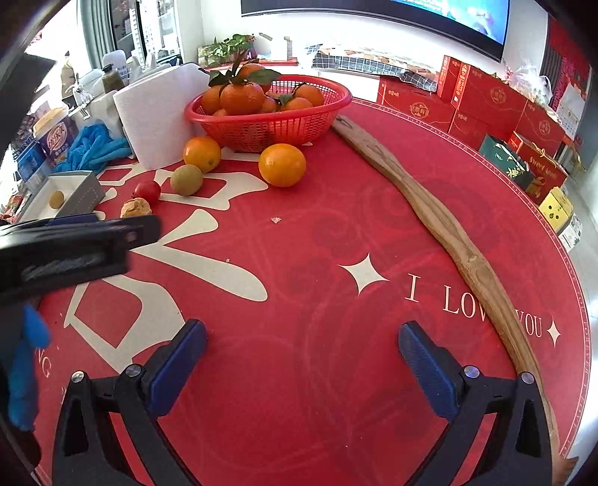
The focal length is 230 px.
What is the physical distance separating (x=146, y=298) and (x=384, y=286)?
143mm

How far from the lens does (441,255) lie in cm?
13.6

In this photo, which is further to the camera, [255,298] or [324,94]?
[324,94]

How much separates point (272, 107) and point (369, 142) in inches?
3.90

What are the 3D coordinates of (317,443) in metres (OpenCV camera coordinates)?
(0.008, 0.085, 0.079)

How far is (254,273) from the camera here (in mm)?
129

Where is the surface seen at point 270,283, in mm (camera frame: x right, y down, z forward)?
(-17, 15, 126)

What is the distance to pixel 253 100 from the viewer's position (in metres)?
0.164

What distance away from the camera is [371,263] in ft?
0.435

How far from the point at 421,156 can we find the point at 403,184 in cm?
7.9

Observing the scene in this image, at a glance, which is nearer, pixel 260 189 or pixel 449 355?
pixel 449 355

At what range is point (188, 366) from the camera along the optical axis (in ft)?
0.278

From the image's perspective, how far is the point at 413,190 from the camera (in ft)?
0.525

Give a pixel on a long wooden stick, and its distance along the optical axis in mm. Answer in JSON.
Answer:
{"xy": [429, 217], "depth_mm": 145}

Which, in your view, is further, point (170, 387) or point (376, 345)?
point (376, 345)

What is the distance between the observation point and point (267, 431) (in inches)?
3.24

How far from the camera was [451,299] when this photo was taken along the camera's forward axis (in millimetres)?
118
